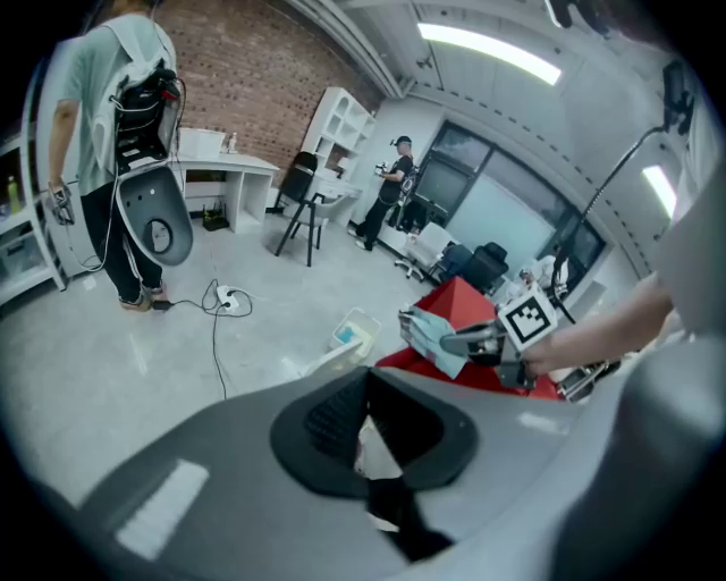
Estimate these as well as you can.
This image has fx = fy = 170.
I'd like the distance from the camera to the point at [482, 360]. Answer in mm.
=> 270 mm
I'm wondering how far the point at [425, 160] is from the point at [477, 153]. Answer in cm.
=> 91.5 cm
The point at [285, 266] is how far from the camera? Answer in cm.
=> 152.4 cm
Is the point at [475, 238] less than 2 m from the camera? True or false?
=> false
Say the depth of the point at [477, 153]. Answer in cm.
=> 220.3 cm
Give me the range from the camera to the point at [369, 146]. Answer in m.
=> 2.594 m
